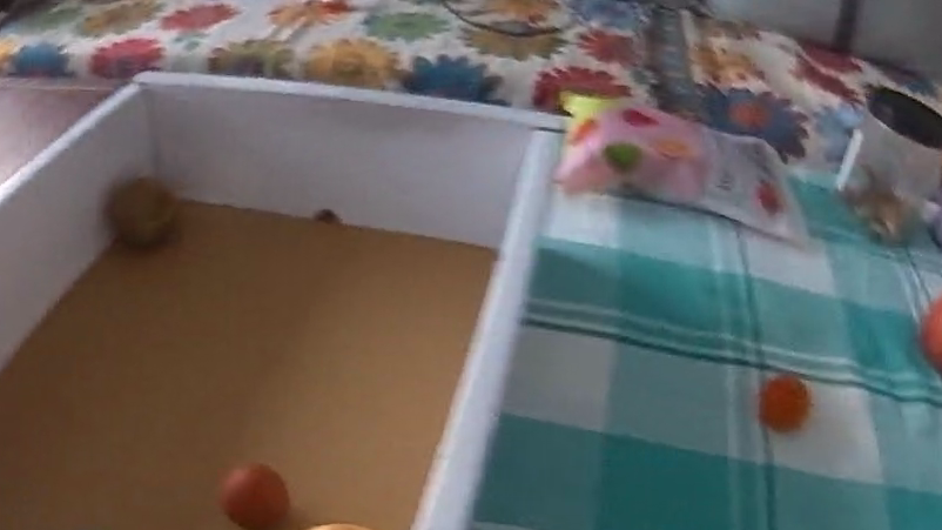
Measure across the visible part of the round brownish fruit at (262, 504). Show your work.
Actual size ≈ 3.4 cm
Opposite edges: (230, 472), (281, 522)
Size in pixels = sqrt((281 - 230)^2 + (522 - 472)^2) = 71 px
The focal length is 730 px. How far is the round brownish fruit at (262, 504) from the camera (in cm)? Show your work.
Depth = focal length * actual size / size in pixels = 730 * 3.4 / 71 = 35.0 cm
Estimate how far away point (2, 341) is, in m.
0.402
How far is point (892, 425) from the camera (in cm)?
38.6
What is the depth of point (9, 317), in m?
0.404
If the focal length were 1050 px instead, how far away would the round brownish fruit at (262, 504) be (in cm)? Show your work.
Depth = focal length * actual size / size in pixels = 1050 * 3.4 / 71 = 50.3 cm
